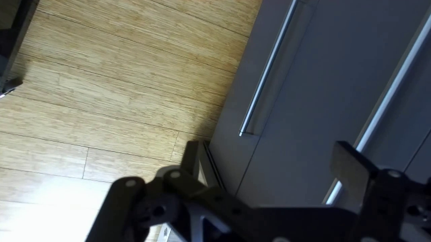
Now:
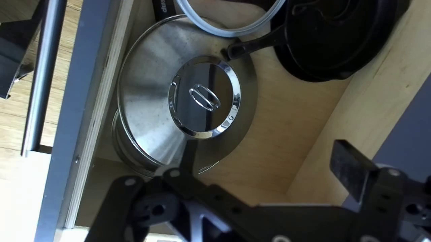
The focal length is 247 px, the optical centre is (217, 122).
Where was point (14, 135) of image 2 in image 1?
[6, 154]
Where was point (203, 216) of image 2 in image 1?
on the gripper
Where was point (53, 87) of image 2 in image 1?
[43, 101]
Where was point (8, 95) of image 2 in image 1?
out of view
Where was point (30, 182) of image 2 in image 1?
[24, 202]
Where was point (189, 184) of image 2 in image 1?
on the gripper
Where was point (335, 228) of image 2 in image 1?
on the gripper
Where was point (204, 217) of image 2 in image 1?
on the gripper
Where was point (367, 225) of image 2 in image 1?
on the gripper
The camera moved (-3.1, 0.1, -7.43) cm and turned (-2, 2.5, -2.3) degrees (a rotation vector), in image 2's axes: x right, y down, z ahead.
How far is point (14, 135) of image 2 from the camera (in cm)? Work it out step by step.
Same point in image 1: (6, 154)
Lens distortion: small
Without the rotation = (6, 154) rotated by (2, -2.5, 2.3) degrees = (-14, 137)
Parallax in x = -14 − 14 = -28 px
Pixels from centre = -14 − 217 = -231 px
Depth = (focal length × move right − pixels from centre × move ahead) ÷ parallax = (247 × (-3.1) − (-231) × (-7.43)) ÷ (-28) = (-765.7 − 1716.33) ÷ (-28) = -2482.03 ÷ (-28) = 88.6 cm
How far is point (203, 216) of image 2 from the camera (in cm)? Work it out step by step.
Same point in image 1: it moves with the camera, so can't triangulate
Estimated depth ≈ 9.1 cm
